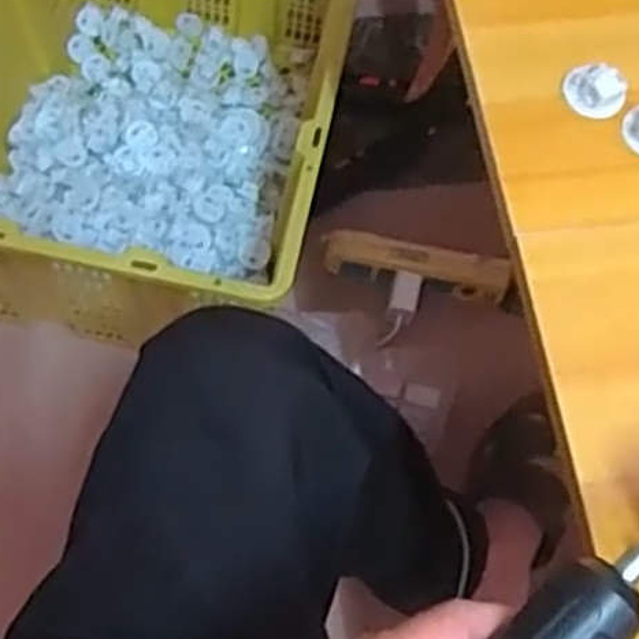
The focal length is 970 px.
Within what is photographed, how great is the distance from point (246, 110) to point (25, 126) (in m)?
0.238

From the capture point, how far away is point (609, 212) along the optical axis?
51.7 cm

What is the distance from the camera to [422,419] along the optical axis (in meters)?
0.886

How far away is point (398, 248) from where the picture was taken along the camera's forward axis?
98.8 centimetres

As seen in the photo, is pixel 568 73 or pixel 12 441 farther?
pixel 12 441

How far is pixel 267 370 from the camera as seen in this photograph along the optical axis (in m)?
0.535

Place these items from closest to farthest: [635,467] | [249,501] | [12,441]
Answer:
[635,467], [249,501], [12,441]

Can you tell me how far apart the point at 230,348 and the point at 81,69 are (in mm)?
674

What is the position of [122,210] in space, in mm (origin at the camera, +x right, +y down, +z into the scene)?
(-192, -106, 936)

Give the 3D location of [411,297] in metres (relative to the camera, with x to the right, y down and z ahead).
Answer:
(0.093, -0.022, 0.995)

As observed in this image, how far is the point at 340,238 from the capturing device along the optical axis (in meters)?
1.000

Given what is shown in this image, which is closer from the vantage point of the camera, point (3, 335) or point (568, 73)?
point (568, 73)

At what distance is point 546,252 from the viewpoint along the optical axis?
50.0cm

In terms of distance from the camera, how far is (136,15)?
114.0 cm

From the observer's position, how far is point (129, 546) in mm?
494

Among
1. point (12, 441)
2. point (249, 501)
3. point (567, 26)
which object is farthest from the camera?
point (12, 441)

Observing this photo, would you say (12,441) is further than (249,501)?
Yes

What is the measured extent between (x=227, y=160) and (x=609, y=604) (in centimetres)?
71.9

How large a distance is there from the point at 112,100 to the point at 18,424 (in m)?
0.355

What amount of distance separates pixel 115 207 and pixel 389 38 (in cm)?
44.6

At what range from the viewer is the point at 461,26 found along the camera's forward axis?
554 mm

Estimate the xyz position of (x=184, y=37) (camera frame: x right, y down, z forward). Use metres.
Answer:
(-0.160, -0.331, 1.141)

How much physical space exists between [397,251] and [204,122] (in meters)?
0.247
